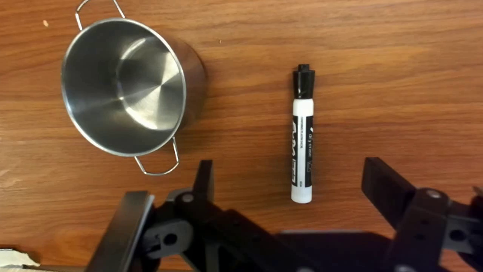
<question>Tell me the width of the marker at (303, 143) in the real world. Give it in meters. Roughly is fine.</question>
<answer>I'd say 0.02 m.</answer>
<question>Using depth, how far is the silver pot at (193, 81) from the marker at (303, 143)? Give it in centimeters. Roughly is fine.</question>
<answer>Approximately 11 cm.</answer>
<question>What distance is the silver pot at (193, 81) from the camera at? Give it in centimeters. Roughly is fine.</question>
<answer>The depth is 22 cm.</answer>
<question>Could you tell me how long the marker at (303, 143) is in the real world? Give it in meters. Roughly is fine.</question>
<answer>I make the marker at (303, 143) about 0.13 m.</answer>
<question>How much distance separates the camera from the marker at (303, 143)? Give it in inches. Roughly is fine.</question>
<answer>I'd estimate 10 in.</answer>
